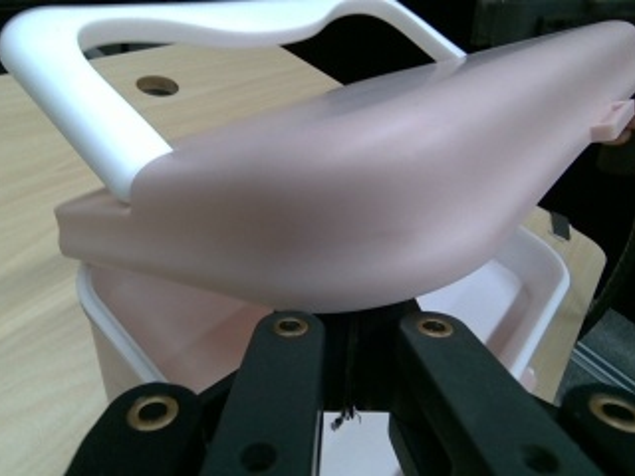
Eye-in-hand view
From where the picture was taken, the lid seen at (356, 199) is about 72 millimeters away.
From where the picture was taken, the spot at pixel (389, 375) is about 81 millimeters away.
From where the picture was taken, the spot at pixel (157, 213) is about 95 millimeters away.
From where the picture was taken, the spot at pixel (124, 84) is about 490 millimeters away.
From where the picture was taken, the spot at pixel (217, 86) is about 543 millimeters away.
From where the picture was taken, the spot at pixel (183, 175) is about 87 millimeters away.
